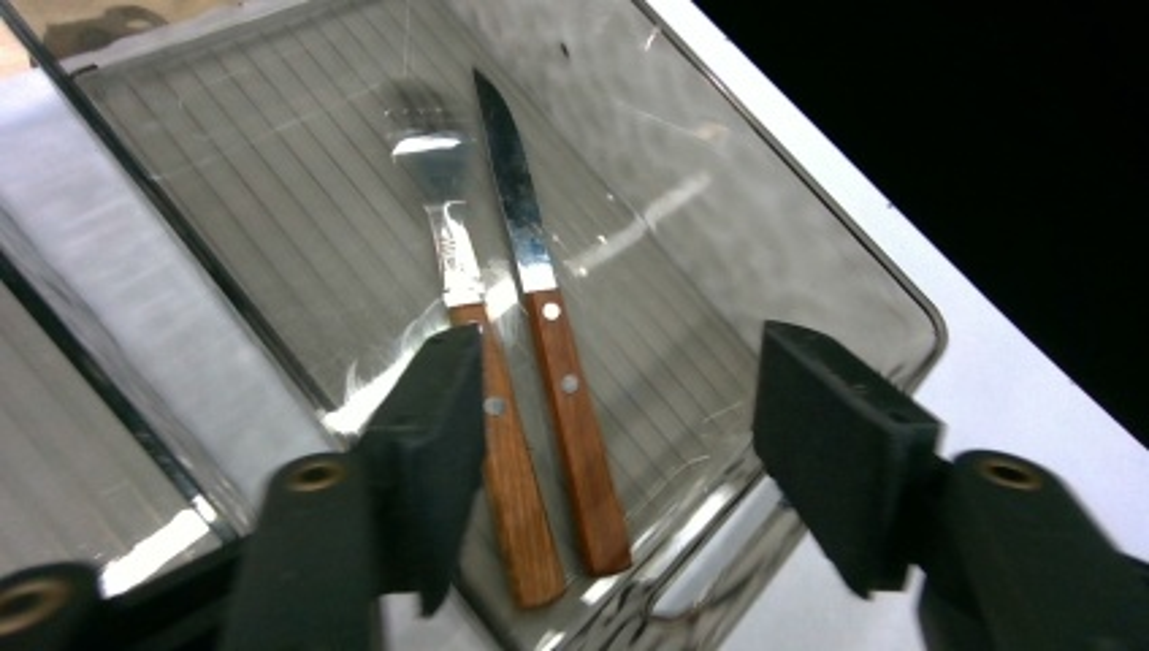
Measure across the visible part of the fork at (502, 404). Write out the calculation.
Actual size ≈ 20.6 cm
Edge pixels: (415, 83), (555, 599)
Size in the image = sqrt((555 - 415)^2 + (599 - 83)^2) = 535 px
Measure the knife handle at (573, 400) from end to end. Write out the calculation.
Actual size ≈ 10.0 cm
Edge pixels: (549, 291), (611, 572)
Size in the image = sqrt((611 - 549)^2 + (572 - 291)^2) = 288 px
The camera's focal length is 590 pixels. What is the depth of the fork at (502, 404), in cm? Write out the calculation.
Distance from the camera = focal length * actual size / size in the image = 590 * 20.6 / 535 = 22.7 cm
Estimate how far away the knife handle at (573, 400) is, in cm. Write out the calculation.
Distance from the camera = focal length * actual size / size in the image = 590 * 10.0 / 288 = 20.5 cm
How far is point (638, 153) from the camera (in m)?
0.232
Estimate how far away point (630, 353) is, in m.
0.229
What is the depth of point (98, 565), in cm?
15.8
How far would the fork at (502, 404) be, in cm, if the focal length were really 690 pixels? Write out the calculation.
Distance from the camera = focal length * actual size / size in the image = 690 * 20.6 / 535 = 26.6 cm
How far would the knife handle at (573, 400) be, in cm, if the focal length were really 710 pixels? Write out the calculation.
Distance from the camera = focal length * actual size / size in the image = 710 * 10.0 / 288 = 24.7 cm
